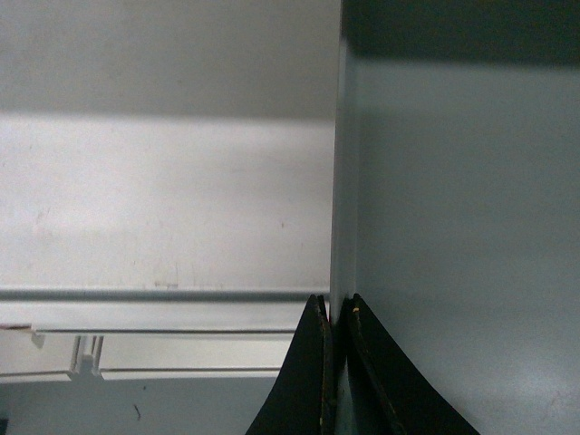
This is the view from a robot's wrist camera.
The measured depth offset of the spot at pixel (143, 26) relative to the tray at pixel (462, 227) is 0.201 metres.
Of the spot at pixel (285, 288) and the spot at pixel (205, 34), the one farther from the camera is the spot at pixel (205, 34).
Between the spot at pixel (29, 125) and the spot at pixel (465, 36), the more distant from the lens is the spot at pixel (29, 125).
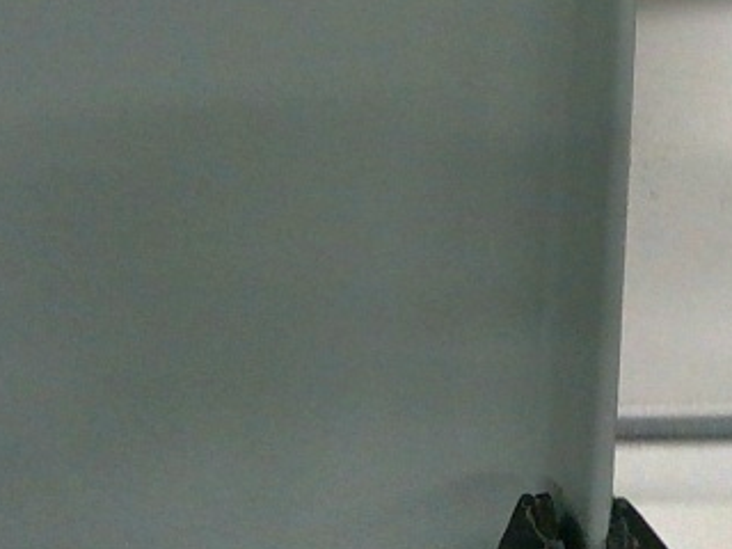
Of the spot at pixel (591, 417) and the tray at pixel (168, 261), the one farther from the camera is the tray at pixel (168, 261).
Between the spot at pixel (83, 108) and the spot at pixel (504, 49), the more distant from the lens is the spot at pixel (83, 108).
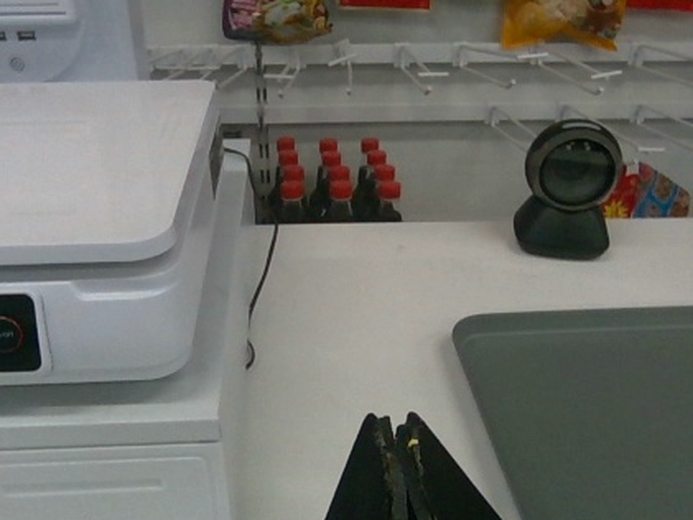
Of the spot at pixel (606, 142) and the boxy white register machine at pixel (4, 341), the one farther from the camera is the spot at pixel (606, 142).
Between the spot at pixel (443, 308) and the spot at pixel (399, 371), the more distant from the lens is the spot at pixel (443, 308).
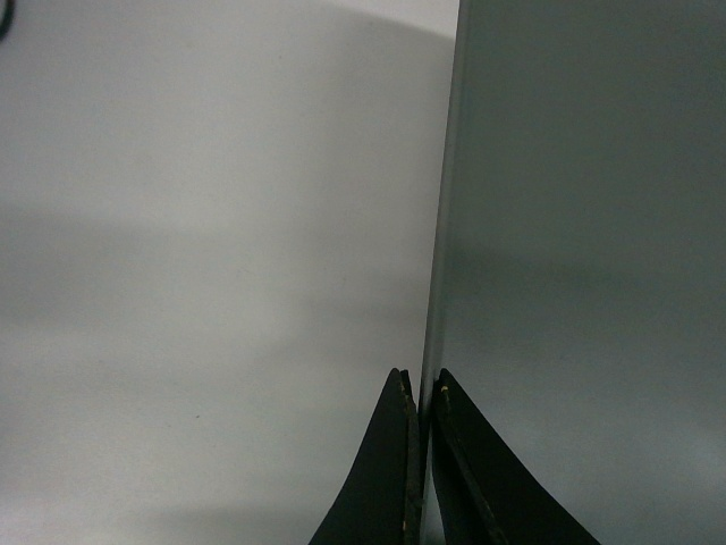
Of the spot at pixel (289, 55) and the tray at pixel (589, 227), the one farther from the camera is the spot at pixel (289, 55).
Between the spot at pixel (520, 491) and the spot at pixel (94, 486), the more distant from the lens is the spot at pixel (94, 486).
